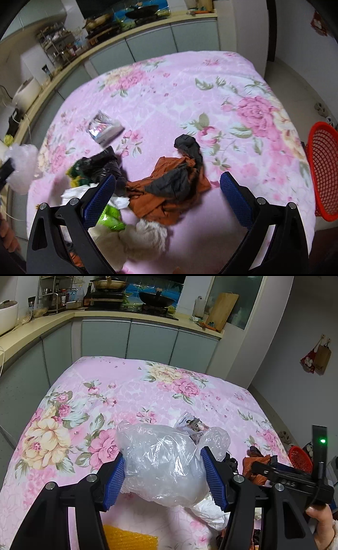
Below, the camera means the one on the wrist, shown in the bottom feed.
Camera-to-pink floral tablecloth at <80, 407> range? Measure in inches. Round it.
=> 10 inches
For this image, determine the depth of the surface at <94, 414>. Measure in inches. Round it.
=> 10 inches
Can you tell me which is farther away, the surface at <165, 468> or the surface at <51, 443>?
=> the surface at <51, 443>
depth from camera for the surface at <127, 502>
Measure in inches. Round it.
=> 7 inches
